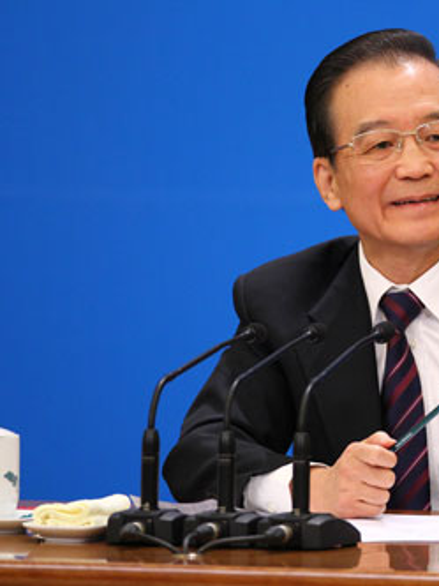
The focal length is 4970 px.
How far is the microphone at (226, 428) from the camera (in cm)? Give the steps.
Edge pixels: (313, 326), (219, 535)
True size across the line of sight ≈ 21.2 cm
Size in the image = √((313 − 219)² + (535 − 326)²) = 229 px
Depth = focal length × true size / size in the image = 4970 × 21.2 / 229 = 460.1 cm
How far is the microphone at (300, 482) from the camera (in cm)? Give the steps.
Edge pixels: (378, 323), (338, 548)
True size across the line of sight ≈ 21.0 cm
Size in the image = √((378 − 338)² + (548 − 323)²) = 229 px
Depth = focal length × true size / size in the image = 4970 × 21.0 / 229 = 455.8 cm
